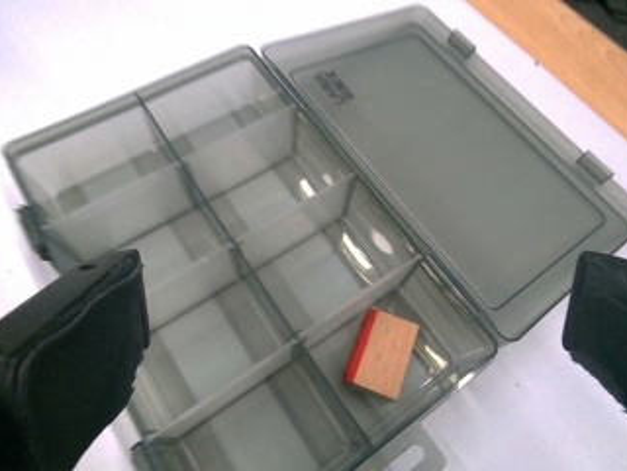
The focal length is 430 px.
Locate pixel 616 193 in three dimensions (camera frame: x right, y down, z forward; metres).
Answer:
(0.176, -0.024, 0.244)

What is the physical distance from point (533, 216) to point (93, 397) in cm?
23.2

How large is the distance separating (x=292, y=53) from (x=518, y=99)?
145mm

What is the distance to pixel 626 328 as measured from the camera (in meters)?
0.071

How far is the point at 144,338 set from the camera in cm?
8.5

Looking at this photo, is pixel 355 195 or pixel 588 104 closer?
pixel 355 195

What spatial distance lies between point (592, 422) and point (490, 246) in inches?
3.70

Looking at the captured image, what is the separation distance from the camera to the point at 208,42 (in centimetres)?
28.3

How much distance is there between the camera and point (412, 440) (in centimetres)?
15.6

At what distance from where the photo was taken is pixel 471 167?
246 mm

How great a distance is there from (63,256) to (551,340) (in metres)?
0.235

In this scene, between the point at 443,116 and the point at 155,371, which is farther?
the point at 443,116

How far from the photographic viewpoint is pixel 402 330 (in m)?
0.192

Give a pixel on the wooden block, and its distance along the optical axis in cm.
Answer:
(383,354), 18.7 cm

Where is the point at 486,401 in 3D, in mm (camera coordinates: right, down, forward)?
(82, 78, 199)

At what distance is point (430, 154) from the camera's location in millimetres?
246

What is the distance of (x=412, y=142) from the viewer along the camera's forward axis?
0.248m

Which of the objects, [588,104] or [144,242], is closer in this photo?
[144,242]
